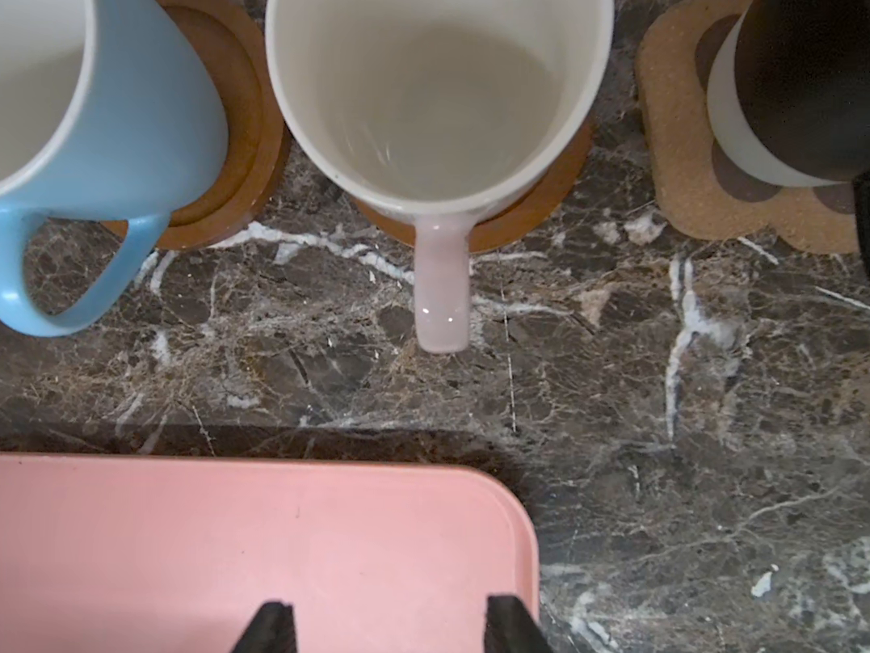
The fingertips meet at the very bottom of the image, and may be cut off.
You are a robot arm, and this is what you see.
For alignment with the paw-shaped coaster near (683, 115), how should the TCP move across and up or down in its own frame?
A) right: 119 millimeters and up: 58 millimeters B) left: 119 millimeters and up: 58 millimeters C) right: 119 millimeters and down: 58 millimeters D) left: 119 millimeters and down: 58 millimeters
A) right: 119 millimeters and up: 58 millimeters
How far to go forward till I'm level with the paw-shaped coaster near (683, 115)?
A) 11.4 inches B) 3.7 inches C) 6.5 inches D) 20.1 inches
C) 6.5 inches
